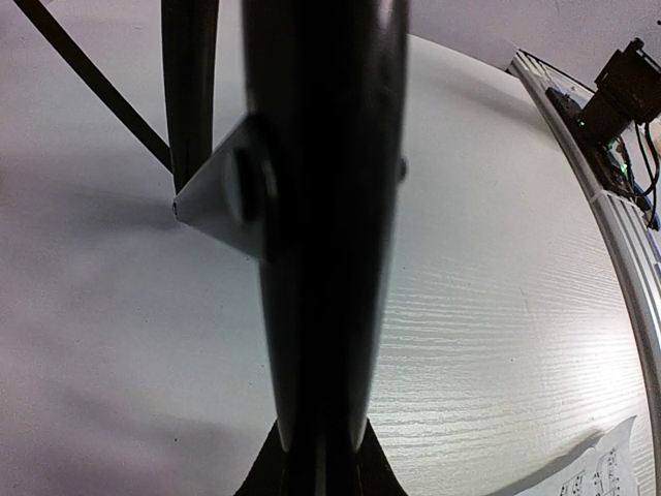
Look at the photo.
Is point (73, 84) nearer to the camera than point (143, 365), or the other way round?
Point (143, 365)
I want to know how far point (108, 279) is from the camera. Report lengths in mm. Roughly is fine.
157 millimeters
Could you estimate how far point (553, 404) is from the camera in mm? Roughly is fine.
172 millimeters
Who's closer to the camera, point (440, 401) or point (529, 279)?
Point (440, 401)
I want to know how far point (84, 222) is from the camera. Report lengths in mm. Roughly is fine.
169 millimeters
